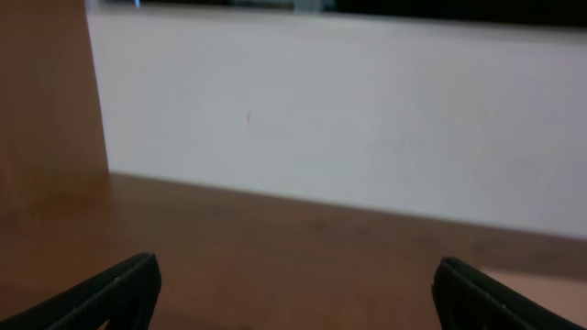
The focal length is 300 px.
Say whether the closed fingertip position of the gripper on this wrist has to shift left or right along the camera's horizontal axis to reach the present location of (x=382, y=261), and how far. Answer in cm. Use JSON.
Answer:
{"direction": "right", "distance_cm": 14.0}

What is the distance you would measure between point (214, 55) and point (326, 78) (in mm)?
231

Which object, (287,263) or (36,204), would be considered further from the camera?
(36,204)

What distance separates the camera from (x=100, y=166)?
2.311 ft

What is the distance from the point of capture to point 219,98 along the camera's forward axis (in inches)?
24.55

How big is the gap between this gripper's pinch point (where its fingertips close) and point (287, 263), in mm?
379

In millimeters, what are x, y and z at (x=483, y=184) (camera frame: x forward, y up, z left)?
(595, -39, -379)

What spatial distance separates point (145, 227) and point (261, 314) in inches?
11.07

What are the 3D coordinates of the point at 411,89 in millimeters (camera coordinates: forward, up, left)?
(556, 143, -217)

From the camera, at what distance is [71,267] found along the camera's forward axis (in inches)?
16.31

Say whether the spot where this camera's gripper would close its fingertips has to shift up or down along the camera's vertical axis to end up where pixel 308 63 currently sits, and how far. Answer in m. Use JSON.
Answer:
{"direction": "up", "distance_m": 0.229}

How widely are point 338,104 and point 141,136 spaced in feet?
1.496

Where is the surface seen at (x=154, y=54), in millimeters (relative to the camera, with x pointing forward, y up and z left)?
(615, 231, 293)

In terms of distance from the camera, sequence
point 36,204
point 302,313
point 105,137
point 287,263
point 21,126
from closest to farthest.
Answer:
point 302,313, point 287,263, point 21,126, point 36,204, point 105,137

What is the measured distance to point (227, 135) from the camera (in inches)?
25.58

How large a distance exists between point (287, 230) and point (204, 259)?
0.156 metres

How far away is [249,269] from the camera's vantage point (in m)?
0.436

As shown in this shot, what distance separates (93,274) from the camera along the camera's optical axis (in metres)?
0.404

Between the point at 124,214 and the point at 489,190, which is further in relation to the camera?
the point at 489,190

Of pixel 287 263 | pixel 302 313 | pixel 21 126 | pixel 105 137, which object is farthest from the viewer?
pixel 105 137

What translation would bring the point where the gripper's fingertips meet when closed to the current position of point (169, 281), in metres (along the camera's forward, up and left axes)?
(0.306, -0.124, 0.170)

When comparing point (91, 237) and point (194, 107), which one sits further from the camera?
point (194, 107)

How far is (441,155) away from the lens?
1.931ft

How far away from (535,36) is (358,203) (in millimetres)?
432

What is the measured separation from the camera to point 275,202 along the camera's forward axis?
25.33 inches

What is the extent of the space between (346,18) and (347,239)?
40.1 cm

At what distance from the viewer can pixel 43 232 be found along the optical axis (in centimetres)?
48.3
